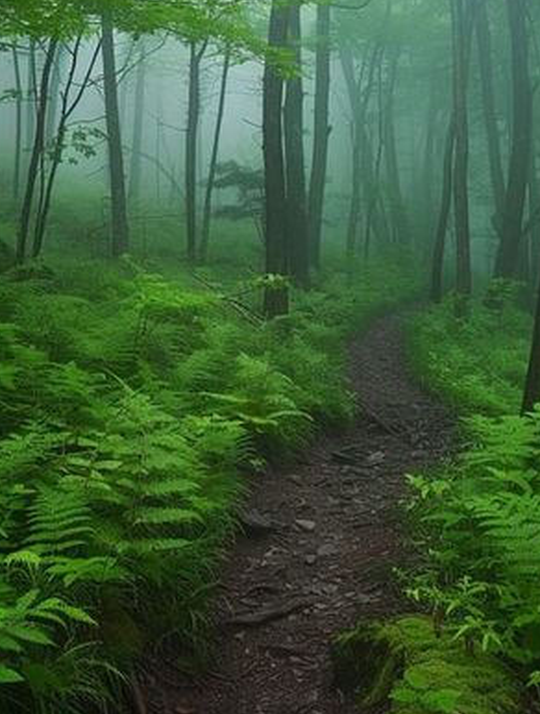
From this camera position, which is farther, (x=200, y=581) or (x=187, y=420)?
(x=187, y=420)

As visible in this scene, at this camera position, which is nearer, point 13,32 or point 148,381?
point 148,381

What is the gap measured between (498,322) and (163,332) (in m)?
12.2

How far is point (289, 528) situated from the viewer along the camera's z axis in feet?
21.3

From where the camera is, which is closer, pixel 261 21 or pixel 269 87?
pixel 269 87

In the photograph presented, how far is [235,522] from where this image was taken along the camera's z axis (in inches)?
236

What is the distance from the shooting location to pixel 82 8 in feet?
30.4

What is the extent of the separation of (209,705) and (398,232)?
99.9ft

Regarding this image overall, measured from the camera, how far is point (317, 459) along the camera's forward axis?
8326mm

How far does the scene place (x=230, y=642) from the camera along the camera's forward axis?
4789 mm

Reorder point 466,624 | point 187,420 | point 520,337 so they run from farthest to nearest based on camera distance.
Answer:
point 520,337, point 187,420, point 466,624

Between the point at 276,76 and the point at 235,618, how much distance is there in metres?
9.44

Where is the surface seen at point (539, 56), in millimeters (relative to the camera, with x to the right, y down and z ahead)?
(11347, -12659, 28582)

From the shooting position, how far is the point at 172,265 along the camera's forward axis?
1706cm

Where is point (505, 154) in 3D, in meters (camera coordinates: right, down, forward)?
(13.68, -11.74, 39.89)

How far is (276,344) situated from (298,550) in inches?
190

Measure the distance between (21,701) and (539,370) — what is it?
6618 mm

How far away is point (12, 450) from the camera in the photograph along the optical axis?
16.0ft

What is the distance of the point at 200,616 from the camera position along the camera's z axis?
186 inches

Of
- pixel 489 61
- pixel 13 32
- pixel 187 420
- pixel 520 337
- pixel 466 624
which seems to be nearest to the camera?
pixel 466 624

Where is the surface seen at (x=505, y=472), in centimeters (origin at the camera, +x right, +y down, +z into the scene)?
(173, 84, 527)

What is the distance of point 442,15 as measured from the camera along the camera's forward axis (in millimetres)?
26393

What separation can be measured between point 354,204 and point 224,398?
908 inches
